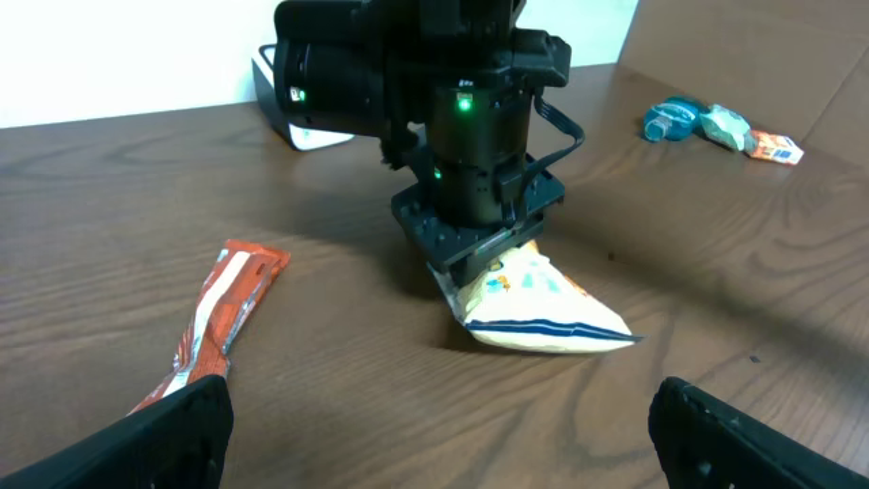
After rotating the image 360 degrees, does the bottle located at (671, 121) appear to the left of the orange packet located at (249, 265)?
no
Turn this picture through a full turn: is the orange packet located at (249, 265) then on the right or left of it?
left
Would the centre of the photo get closer to the bottle located at (671, 121) if the bottle located at (671, 121) were nudged slightly leftward?
yes
In a top-to-bottom list of what's in the photo, would the bottle located at (671, 121) be placed ahead of the orange packet located at (249, 265)?
yes
